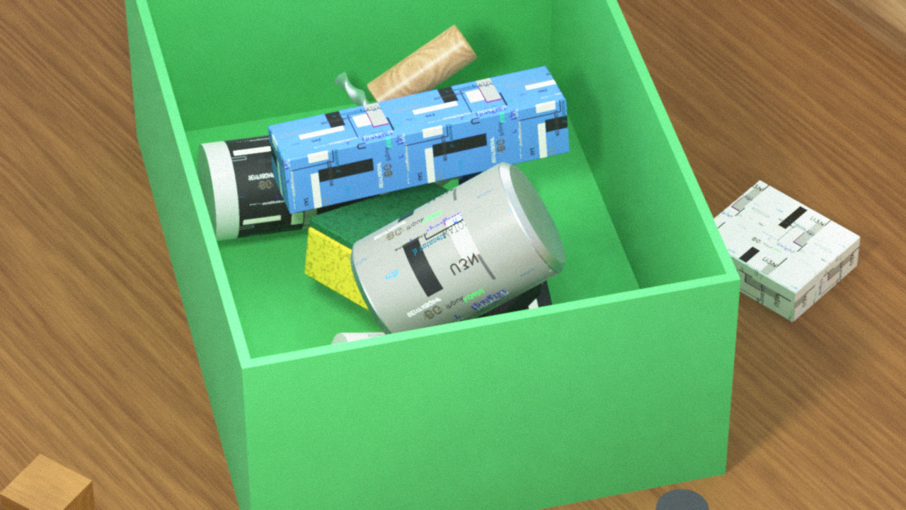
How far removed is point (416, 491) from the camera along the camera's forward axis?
2095 mm

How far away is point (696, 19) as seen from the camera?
2.472 m

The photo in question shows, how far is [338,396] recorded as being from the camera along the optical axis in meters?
2.021

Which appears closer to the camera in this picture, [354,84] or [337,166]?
[337,166]

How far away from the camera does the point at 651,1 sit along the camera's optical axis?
2.487 meters

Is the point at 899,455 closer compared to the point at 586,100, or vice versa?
the point at 899,455

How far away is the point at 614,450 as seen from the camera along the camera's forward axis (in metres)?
2.114

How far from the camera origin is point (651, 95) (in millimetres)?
2156

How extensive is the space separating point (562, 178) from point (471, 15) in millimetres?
131

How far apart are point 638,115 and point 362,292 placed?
0.258 meters

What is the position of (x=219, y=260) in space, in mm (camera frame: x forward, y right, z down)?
(2050, -139, 3)

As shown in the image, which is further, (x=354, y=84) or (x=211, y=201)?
(x=354, y=84)

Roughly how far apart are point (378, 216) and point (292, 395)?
215 millimetres

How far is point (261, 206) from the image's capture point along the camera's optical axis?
7.344 feet

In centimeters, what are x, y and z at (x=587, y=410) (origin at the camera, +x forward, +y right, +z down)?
(208.3, 8.1, 9.4)

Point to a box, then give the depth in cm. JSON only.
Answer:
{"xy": [418, 139], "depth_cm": 218.2}

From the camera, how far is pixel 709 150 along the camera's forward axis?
237.2cm

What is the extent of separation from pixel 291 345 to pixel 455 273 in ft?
0.804
